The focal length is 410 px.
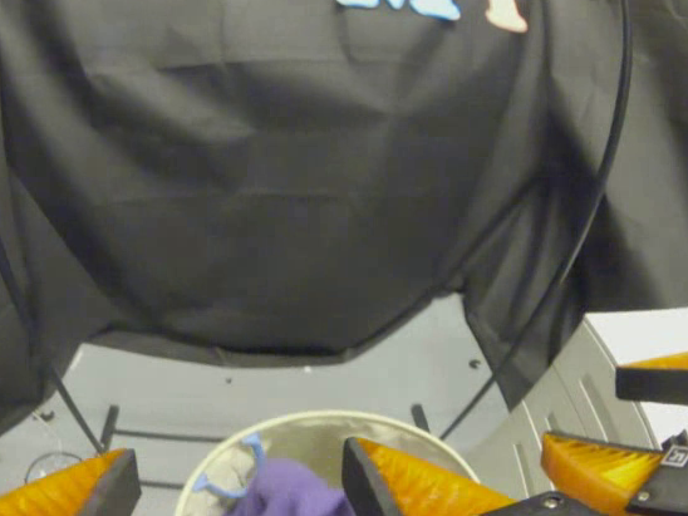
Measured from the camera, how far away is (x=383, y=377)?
3.940ft

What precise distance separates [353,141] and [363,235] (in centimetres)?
30.4

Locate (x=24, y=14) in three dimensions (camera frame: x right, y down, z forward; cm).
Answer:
(-70.3, -69.2, 55.9)

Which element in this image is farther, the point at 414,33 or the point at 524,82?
the point at 524,82

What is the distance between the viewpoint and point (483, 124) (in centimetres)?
108.5

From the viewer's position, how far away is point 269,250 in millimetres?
1070

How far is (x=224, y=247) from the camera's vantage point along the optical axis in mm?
1033

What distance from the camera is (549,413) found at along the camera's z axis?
0.606m

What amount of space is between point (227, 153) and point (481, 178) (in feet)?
2.580

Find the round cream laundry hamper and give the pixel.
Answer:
(303, 418)

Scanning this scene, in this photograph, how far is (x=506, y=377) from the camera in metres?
1.197

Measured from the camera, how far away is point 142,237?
95.0 centimetres

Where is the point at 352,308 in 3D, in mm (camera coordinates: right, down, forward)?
(29, 176, 1246)

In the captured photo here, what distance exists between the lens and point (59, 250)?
897mm

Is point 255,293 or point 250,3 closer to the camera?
point 250,3

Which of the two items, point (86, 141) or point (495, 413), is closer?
point (86, 141)

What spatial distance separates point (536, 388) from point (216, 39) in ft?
3.476

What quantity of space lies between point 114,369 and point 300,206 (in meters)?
0.778

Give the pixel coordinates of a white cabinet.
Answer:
(649, 334)
